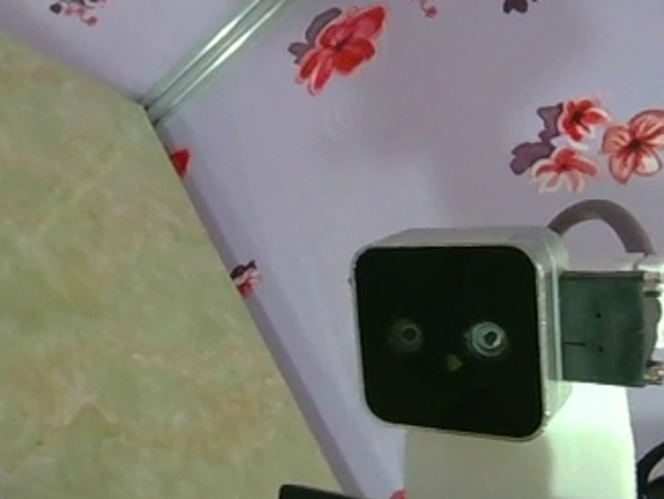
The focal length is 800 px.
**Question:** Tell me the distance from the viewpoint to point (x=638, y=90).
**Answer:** About 737 mm.

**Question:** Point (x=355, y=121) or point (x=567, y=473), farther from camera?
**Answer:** Point (x=355, y=121).

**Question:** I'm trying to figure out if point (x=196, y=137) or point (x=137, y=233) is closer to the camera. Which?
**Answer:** Point (x=137, y=233).

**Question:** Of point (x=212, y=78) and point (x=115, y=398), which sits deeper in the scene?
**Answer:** Point (x=212, y=78).

